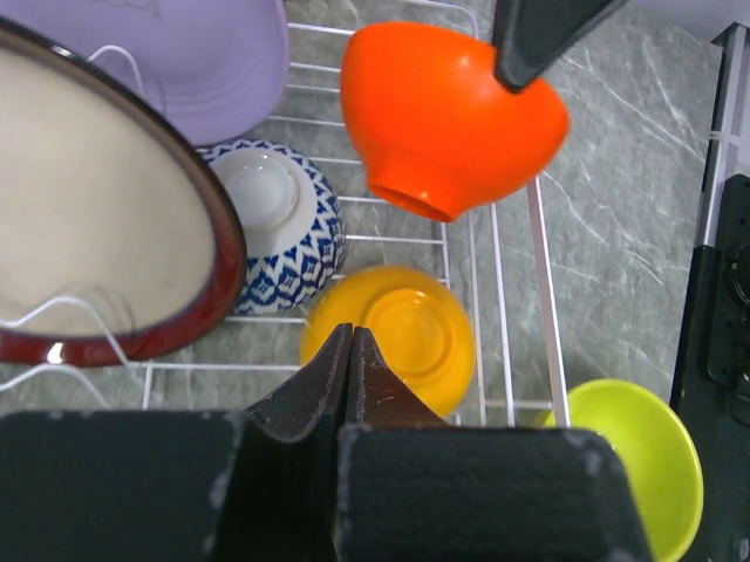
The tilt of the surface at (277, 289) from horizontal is 64 deg.
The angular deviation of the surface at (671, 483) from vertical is 25 deg.
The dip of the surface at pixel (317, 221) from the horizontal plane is 37 deg.
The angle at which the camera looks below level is 71 deg.
